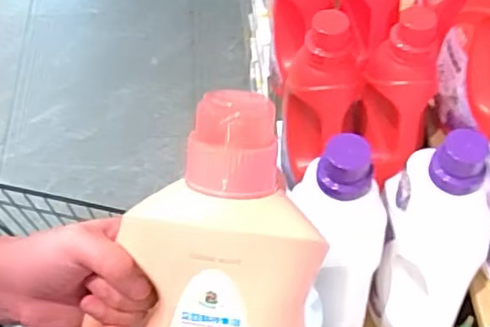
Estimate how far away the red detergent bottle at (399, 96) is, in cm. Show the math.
Edges: (406, 8), (391, 176)
Physical size ≈ 24.2 cm
Size in the image = √((406 - 391)² + (176 - 8)²) = 169 px
Focal length ≈ 600 px
Depth = focal length × physical size / size in the image = 600 × 24.2 / 169 = 85.9 cm
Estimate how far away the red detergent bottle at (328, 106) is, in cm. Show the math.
Edges: (346, 14), (289, 179)
Physical size ≈ 25.0 cm
Size in the image = √((346 - 289)² + (179 - 14)²) = 175 px
Depth = focal length × physical size / size in the image = 600 × 25.0 / 175 = 85.7 cm
